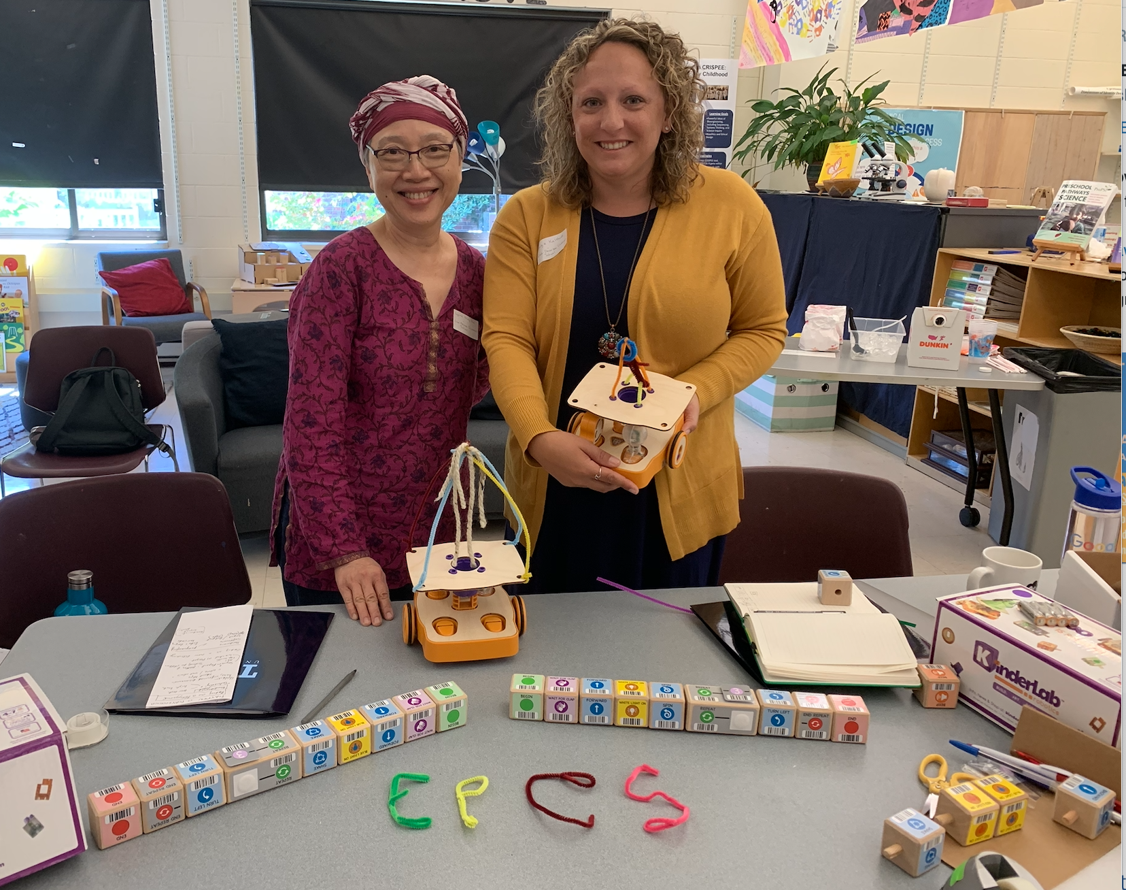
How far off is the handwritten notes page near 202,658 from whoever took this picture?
1.85m.
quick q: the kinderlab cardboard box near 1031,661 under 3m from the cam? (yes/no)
Yes.
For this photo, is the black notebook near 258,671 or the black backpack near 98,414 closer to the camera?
The black notebook.
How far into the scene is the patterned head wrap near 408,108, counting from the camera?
1.99m.
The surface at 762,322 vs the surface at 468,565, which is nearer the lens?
The surface at 468,565.
